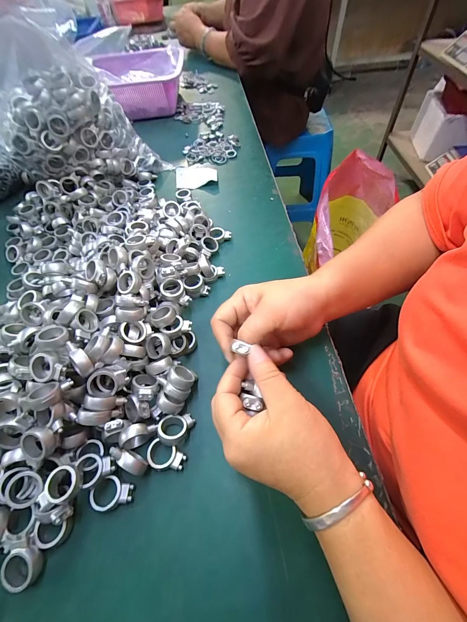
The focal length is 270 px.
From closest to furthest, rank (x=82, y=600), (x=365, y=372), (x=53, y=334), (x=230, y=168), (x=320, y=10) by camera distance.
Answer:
1. (x=82, y=600)
2. (x=53, y=334)
3. (x=365, y=372)
4. (x=230, y=168)
5. (x=320, y=10)

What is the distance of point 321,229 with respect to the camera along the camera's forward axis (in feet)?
1.98

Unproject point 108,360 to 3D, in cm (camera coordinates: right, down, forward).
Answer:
(-11.4, 4.5, 25.0)

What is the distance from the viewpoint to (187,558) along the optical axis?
205 mm

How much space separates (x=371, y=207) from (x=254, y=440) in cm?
69.1

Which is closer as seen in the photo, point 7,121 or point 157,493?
point 157,493

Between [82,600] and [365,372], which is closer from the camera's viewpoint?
[82,600]

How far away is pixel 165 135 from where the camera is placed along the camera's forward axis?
0.60 m

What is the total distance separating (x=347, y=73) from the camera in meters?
2.05

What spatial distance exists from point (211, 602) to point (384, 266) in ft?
1.01

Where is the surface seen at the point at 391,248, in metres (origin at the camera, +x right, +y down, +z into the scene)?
(0.157, -0.062, 0.272)

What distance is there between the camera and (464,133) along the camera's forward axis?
1155 millimetres

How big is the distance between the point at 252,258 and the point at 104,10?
52.84 inches

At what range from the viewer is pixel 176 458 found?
0.24 metres

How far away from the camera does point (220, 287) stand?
0.36 m

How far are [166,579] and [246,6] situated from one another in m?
1.02

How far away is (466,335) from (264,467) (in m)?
0.16

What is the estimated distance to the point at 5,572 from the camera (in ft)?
0.66

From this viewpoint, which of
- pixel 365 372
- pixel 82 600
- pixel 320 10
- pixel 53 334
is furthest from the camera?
pixel 320 10

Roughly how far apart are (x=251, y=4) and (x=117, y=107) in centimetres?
46.9

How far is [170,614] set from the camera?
18.9 cm

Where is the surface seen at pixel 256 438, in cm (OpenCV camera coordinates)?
(1.5, 8.3, 17.7)

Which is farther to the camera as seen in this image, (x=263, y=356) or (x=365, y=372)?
(x=365, y=372)
